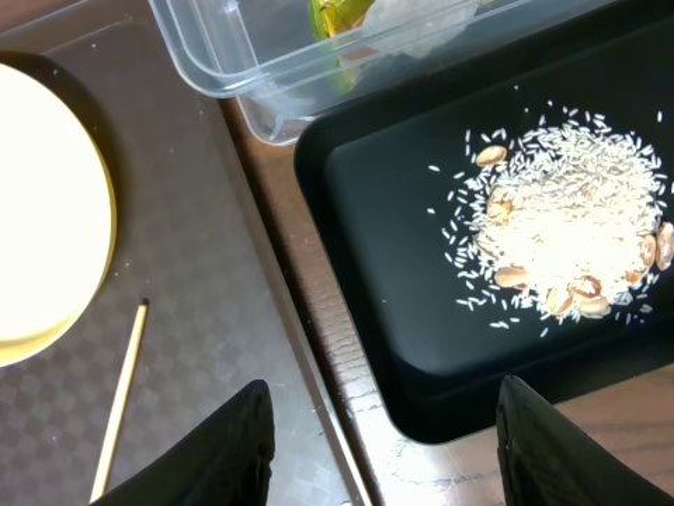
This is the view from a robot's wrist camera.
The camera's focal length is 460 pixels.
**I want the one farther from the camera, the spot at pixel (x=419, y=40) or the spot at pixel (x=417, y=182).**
the spot at pixel (x=417, y=182)

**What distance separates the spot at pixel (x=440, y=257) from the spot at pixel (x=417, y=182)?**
approx. 0.05 meters

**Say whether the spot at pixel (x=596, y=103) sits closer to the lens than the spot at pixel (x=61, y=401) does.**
yep

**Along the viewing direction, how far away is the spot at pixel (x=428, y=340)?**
approx. 0.28 meters

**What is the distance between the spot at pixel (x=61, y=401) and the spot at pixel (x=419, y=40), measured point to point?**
approx. 0.31 meters

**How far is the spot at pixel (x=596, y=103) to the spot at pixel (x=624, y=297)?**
approx. 0.12 meters

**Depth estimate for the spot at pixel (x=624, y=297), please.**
approx. 0.26 meters

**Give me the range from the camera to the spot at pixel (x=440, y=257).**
approx. 0.27 meters

